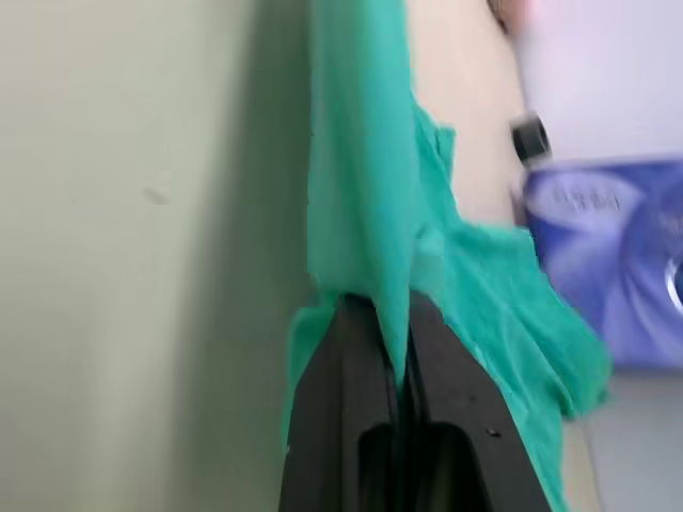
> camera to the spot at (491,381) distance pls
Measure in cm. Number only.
6.5
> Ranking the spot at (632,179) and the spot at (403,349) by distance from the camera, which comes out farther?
spot at (632,179)
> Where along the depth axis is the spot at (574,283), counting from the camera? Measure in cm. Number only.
43.7
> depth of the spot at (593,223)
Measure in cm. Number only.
45.4
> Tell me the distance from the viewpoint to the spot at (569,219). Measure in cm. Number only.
46.1
